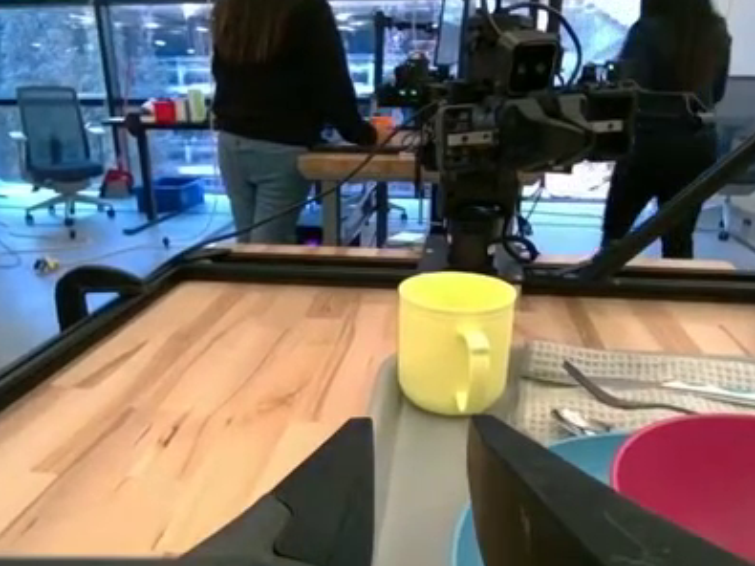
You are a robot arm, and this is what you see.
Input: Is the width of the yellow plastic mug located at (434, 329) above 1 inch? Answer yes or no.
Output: Yes
